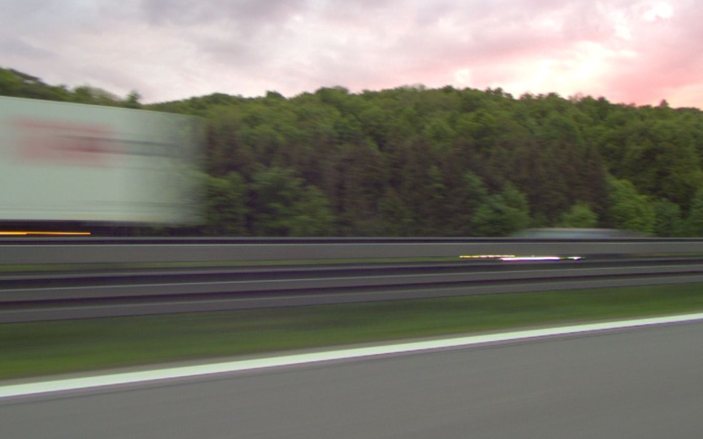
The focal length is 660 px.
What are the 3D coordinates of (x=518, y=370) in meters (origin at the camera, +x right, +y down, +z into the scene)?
(1.65, 1.45, 6.86)

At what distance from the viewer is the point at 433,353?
25.2 ft

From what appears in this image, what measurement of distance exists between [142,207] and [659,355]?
1136cm

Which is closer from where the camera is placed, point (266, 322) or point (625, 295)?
point (266, 322)

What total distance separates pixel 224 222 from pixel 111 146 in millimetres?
3451

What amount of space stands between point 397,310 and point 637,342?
3.00m

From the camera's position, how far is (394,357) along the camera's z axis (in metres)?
7.28

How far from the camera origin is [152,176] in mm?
15436

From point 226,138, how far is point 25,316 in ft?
36.8

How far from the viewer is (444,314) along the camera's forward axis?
380 inches

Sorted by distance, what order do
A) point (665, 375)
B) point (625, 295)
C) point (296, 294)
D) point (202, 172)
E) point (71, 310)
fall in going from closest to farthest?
point (71, 310) < point (665, 375) < point (296, 294) < point (625, 295) < point (202, 172)

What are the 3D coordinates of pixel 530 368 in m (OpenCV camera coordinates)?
(1.81, 1.47, 7.01)

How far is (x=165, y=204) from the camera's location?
15675 mm

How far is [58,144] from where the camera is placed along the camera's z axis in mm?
14064

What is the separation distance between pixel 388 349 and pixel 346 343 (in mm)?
495

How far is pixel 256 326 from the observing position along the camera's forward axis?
8.21 meters

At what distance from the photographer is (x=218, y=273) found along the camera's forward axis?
9.33 metres

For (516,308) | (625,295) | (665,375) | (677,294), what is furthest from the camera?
(677,294)

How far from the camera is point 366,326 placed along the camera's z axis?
8357 millimetres

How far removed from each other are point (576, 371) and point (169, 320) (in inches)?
187

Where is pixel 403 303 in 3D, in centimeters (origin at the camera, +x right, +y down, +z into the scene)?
(71, 115, 950)

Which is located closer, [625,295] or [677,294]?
[625,295]

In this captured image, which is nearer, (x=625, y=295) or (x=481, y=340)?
(x=481, y=340)
